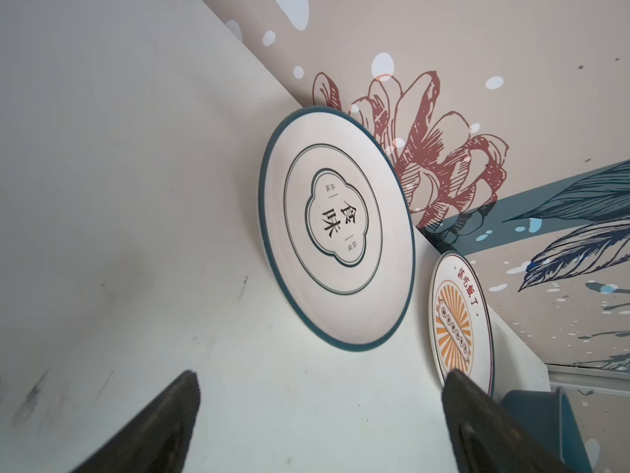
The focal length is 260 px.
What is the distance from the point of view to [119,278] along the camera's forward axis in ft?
0.39

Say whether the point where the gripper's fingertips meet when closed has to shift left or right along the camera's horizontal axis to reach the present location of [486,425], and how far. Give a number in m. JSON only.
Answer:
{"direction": "right", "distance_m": 0.045}

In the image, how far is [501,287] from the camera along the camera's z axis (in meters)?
0.43

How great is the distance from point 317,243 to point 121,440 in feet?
0.50

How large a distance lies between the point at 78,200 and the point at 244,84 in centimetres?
12.3

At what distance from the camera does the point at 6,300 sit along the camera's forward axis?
0.10 m

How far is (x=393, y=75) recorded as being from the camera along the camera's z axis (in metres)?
0.20

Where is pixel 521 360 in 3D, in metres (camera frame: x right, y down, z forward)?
(0.394, 0.221, 0.504)

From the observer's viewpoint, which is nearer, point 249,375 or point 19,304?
point 19,304

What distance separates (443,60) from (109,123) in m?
0.21

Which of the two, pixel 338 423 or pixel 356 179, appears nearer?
pixel 338 423

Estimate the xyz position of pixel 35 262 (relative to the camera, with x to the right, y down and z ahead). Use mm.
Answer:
(-106, 9, 103)

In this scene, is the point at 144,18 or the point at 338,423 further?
the point at 338,423

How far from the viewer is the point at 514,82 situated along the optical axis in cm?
19.1

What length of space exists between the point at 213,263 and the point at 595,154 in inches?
12.45

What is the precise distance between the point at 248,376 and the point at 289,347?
0.03 m

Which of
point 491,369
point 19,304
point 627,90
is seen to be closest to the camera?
point 19,304

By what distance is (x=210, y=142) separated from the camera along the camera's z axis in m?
0.16

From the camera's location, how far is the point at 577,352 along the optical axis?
0.58 m

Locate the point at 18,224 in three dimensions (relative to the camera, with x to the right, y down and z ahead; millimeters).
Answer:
(-111, -4, 102)

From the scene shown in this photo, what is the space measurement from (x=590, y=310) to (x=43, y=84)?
0.68m

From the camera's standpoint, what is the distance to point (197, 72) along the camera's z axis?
0.16m

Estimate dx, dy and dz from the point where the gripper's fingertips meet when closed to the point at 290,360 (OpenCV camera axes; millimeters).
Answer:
(-16, 24, 74)

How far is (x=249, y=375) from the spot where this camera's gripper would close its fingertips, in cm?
7.1

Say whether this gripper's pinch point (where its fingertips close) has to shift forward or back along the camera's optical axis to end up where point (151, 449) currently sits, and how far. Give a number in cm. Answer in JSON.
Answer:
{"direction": "back", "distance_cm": 2.5}

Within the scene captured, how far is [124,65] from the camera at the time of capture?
136 millimetres

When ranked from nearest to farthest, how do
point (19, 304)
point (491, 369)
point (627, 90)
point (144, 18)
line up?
point (19, 304) < point (144, 18) < point (627, 90) < point (491, 369)
